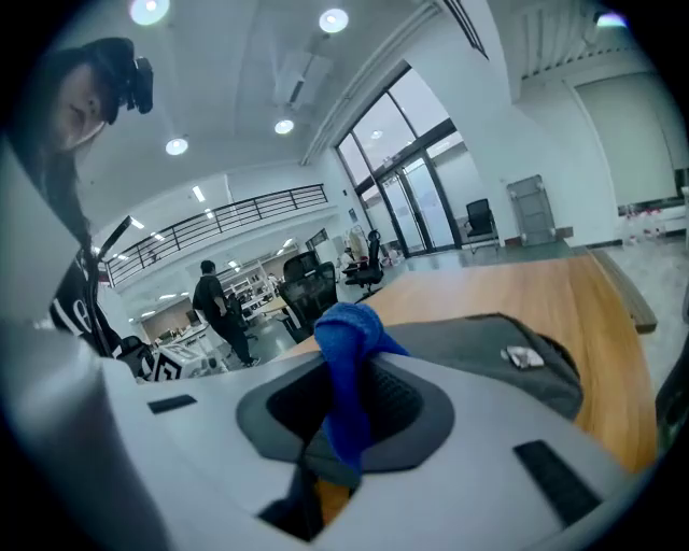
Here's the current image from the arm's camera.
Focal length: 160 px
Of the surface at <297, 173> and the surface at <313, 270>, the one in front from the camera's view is the surface at <313, 270>.
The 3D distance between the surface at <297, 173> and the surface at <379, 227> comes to 3.8 meters.
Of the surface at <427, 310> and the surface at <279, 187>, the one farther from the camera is the surface at <279, 187>.
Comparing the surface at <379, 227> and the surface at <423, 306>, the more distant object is the surface at <379, 227>.
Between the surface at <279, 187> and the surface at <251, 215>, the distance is 1.5 meters.
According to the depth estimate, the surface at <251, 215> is 4.7 meters from the camera.
